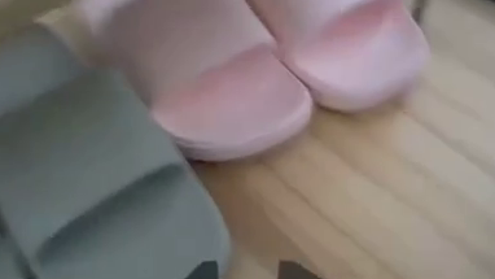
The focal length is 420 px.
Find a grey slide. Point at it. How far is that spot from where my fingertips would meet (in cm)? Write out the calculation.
Where the fingertips would meet: at (252, 273), depth ≈ 10.9 cm
Grey slide: at (105, 206), depth ≈ 23.1 cm
Ahead = object depth − fingertip depth = 23.1 − 10.9 = 12.2 cm
Right of the fingertips ≈ -6.9 cm
Down from the fingertips ≈ -1.6 cm
Distance = √(ahead² + right² + down²) = √(12.2² + (-6.9)² + (-1.6)²) = 14.1 cm
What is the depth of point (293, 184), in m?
0.255
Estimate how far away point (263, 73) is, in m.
0.273
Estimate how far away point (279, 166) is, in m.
0.263
